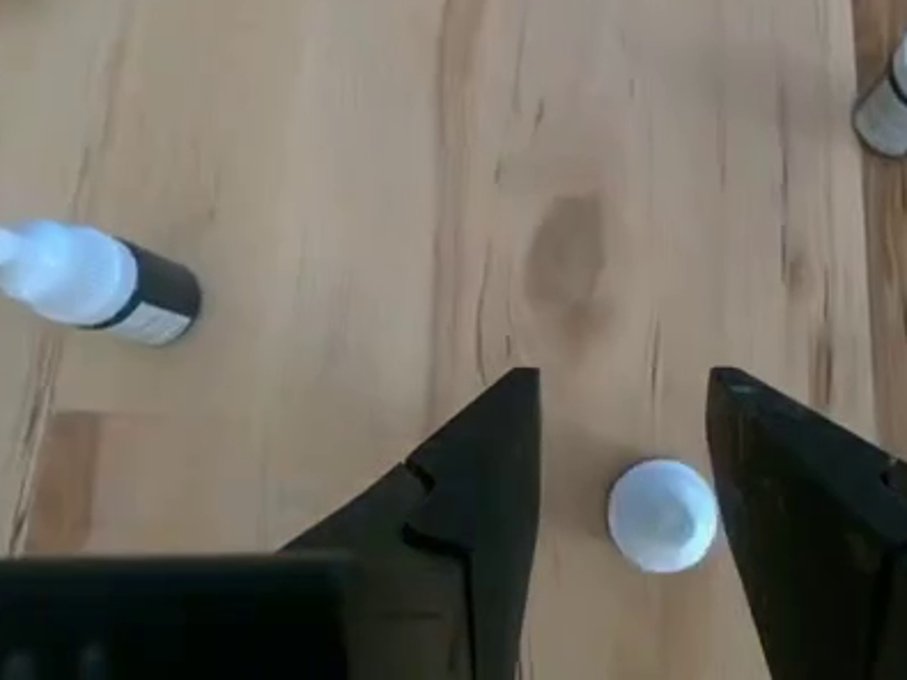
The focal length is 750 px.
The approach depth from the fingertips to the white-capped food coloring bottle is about 1 cm.
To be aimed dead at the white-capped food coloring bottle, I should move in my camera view down.
